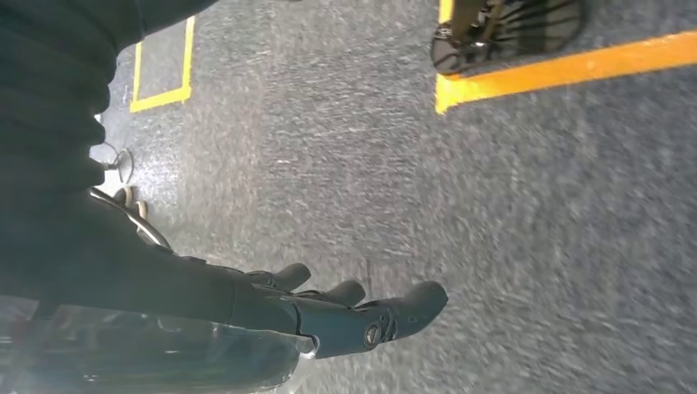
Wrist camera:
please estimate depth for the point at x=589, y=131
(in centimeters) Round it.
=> 49
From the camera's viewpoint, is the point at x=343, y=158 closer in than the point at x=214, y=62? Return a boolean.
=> true
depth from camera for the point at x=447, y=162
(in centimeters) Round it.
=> 61
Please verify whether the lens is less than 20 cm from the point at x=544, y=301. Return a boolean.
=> false
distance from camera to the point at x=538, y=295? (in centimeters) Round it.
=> 51
